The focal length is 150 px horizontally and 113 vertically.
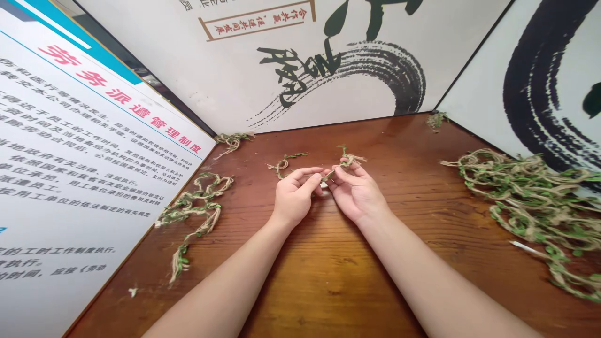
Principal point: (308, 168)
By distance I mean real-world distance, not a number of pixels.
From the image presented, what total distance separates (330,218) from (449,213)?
0.657 ft

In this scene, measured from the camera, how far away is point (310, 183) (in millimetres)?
238

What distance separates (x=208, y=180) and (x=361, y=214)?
386mm

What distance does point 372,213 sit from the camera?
21.1 centimetres

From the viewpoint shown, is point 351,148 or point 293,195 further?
point 351,148

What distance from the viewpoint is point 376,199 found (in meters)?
0.214

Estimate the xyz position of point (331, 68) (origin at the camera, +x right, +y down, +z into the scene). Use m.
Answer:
(0.051, -0.298, 0.330)

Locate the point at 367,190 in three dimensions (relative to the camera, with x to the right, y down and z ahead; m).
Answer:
(0.088, 0.043, 0.223)

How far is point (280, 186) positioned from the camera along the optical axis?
0.801ft

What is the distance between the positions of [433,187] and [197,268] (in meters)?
0.462

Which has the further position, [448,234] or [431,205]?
[431,205]

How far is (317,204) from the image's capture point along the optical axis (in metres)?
0.300

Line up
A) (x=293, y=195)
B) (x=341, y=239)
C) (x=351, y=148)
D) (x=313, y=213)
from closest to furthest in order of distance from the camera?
1. (x=293, y=195)
2. (x=341, y=239)
3. (x=313, y=213)
4. (x=351, y=148)

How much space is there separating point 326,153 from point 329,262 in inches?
11.45

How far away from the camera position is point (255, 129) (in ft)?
1.582

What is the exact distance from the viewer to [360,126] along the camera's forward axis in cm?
46.0

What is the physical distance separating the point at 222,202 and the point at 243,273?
198 millimetres

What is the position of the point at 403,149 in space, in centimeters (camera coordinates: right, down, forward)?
(23.4, -6.4, 36.5)

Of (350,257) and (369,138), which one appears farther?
(369,138)

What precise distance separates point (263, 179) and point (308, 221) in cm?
16.7

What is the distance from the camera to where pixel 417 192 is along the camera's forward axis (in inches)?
11.02

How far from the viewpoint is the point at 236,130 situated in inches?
19.01

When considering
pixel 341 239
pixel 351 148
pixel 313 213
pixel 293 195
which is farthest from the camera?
pixel 351 148
